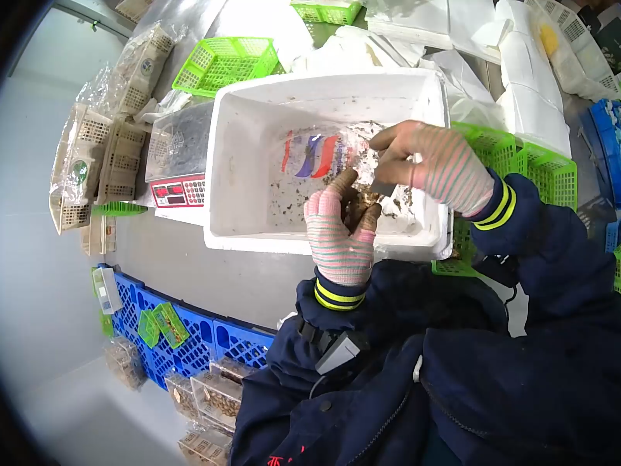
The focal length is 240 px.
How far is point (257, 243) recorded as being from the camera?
40.1 centimetres

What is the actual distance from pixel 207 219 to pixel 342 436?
1.267ft

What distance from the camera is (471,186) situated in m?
0.180

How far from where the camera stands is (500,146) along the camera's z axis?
0.433 meters

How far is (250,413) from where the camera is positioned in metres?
0.247

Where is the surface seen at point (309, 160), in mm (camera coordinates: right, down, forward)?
(-5, -181, 578)

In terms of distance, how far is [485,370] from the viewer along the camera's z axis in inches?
5.55

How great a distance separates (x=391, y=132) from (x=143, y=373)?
2.856 m

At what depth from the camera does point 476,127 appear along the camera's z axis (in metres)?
0.396

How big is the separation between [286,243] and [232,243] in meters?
0.096

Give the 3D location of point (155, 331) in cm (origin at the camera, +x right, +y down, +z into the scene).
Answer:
(-130.3, 80.2, 154.5)

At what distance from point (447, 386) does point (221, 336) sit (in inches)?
62.33

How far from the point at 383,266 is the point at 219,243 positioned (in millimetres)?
362

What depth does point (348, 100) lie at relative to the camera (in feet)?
1.392

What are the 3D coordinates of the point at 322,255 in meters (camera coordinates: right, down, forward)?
(0.012, 0.024, 0.252)

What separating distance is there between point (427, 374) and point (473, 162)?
0.205m

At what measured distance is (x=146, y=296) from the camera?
5.216ft

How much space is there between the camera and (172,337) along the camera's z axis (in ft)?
4.908
